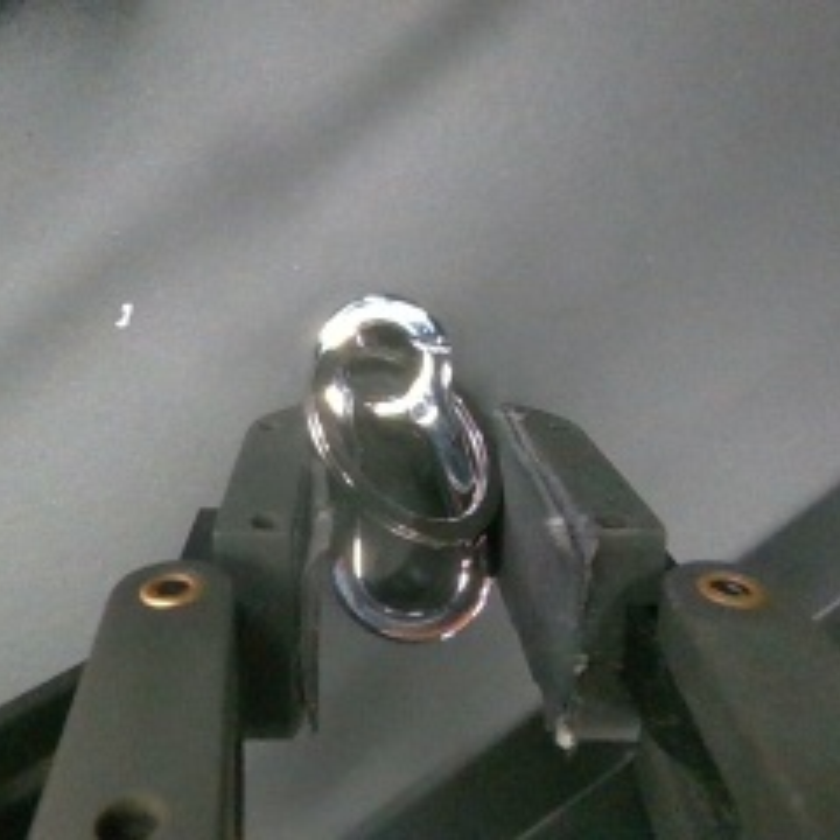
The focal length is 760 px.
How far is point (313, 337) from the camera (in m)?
0.103
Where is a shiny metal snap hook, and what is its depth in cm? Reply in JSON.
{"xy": [393, 428], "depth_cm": 9.1}
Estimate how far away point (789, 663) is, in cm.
6.0
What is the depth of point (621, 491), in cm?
7.8
